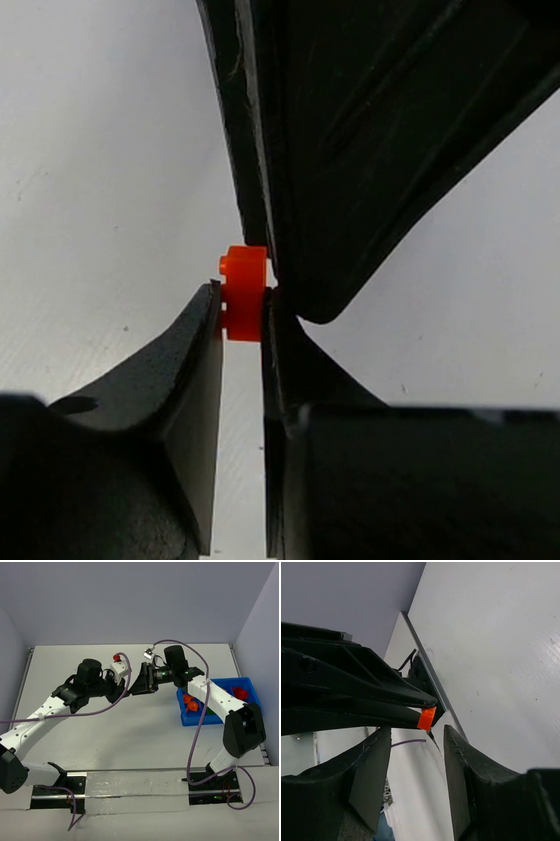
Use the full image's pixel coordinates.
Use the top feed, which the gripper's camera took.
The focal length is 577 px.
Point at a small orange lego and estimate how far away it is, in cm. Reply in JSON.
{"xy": [243, 291], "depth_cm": 14.3}
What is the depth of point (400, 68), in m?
0.103
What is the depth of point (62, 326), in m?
0.355
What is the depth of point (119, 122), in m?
0.384
